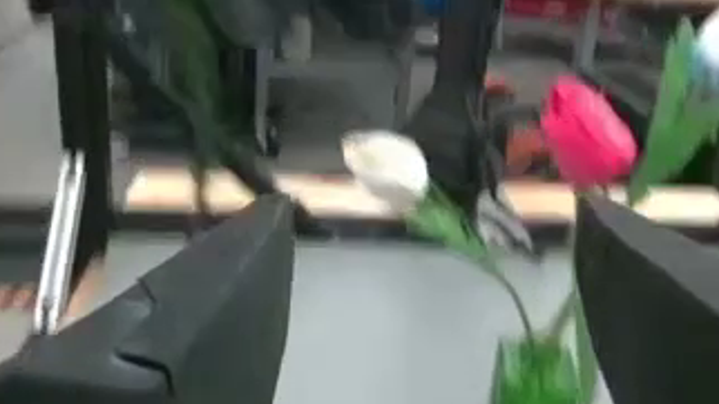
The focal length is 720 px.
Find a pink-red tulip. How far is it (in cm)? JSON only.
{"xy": [588, 135], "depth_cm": 29.4}
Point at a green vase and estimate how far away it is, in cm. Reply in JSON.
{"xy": [532, 380], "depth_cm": 47.9}
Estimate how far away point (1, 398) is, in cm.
3.6
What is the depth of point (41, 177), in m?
2.579
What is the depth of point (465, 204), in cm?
70.7
